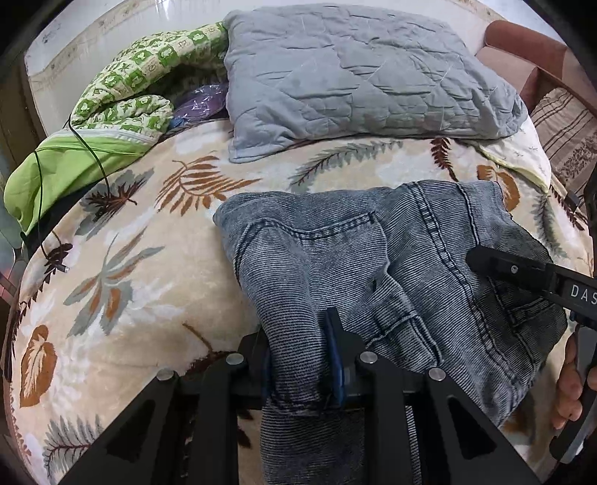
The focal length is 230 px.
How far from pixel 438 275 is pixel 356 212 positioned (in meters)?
0.07

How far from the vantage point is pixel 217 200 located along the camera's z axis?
260 millimetres

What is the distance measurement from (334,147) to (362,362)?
1.056 ft

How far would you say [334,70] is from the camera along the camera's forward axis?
0.845 ft

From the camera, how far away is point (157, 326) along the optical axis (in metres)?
0.16

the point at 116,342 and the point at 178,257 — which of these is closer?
the point at 116,342

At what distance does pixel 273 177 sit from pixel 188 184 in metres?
0.12

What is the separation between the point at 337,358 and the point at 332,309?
0.116ft

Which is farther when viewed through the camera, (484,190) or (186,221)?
(186,221)

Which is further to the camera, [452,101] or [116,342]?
[452,101]

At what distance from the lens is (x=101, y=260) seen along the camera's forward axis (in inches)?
8.53

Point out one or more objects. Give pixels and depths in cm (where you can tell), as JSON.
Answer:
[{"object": "leaf-patterned blanket", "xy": [123, 284], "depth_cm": 18.7}, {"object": "thin black cable", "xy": [90, 149]}, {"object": "grey quilted pillow", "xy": [358, 75], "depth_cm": 25.6}, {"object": "grey denim pants", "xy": [392, 269], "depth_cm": 13.4}]

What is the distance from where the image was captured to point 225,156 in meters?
0.33

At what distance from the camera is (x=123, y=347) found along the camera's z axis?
0.14 m

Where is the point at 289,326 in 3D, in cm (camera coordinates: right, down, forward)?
(-0.4, 3.1, 9.9)

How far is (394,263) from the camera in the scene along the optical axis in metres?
0.14

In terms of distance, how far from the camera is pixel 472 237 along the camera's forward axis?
136 mm

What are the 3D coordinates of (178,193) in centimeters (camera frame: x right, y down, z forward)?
(-16.2, -8.7, 27.4)
